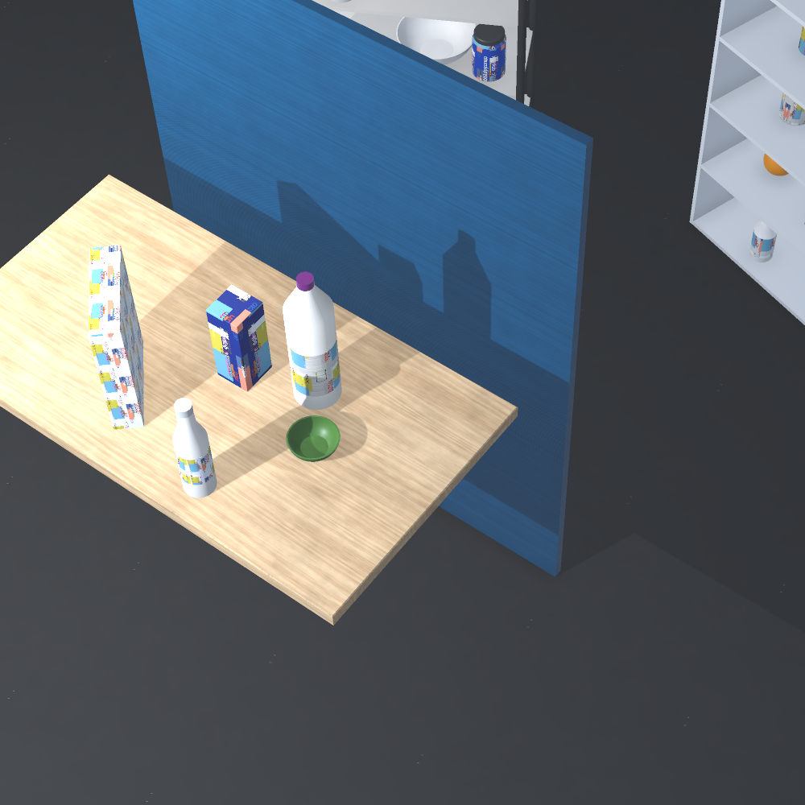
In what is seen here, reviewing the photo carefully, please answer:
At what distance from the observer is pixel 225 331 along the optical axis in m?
3.136

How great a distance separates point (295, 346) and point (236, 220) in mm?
720

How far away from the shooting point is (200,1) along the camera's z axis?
10.708 feet

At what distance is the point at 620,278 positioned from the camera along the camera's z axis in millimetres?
4418

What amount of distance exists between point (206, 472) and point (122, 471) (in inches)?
7.07

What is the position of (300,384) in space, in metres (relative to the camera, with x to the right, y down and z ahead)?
(-0.181, -0.032, 3.172)

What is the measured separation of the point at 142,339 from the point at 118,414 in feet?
0.646

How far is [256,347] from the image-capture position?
319.5cm

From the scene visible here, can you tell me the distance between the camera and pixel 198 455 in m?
3.015

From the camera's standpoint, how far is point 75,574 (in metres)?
3.951

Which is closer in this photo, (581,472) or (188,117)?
(188,117)

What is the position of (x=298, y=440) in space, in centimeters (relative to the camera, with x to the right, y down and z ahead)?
(-18.5, 6.8, 317.0)

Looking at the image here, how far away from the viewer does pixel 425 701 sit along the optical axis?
3.736 metres

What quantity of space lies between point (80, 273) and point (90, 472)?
80.1cm

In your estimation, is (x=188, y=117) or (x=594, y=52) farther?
(x=594, y=52)

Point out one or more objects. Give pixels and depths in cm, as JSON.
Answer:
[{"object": "bowl", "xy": [313, 438], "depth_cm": 317.7}]

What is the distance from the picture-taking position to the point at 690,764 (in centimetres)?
363.2

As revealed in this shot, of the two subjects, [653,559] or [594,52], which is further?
[594,52]
